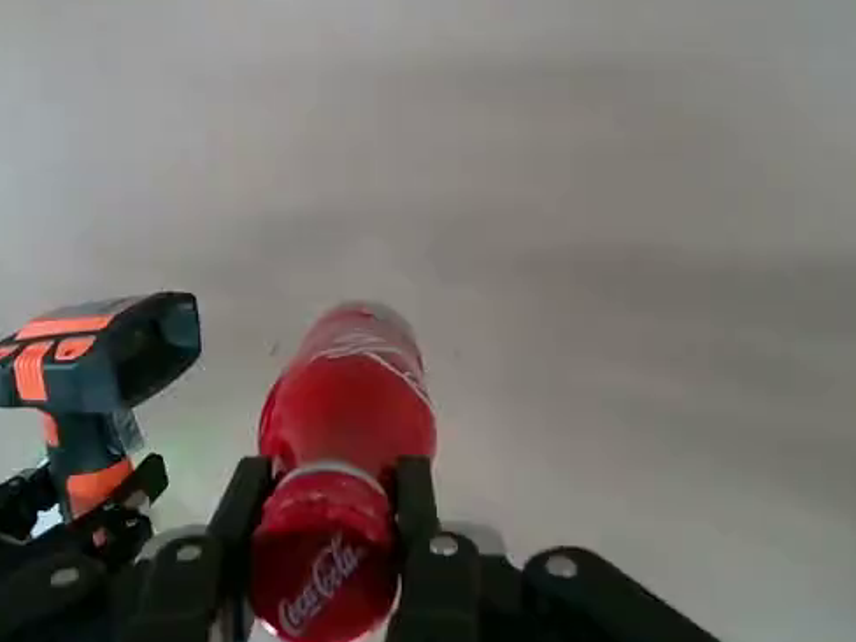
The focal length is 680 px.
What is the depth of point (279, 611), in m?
0.12
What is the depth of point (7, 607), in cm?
9.6
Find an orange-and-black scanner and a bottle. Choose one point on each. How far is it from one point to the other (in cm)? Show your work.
Orange-and-black scanner: at (86, 362), depth ≈ 33.5 cm
Bottle: at (348, 409), depth ≈ 15.6 cm
Offset in the image plane ≈ 13.8 cm
Depth offset = 33.5 - 15.6 = 17.9 cm
Straight-line distance = √(offset in the image plane² + depth offset²) = √(13.8² + 17.9²) = 22.6 cm
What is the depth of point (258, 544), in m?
0.12
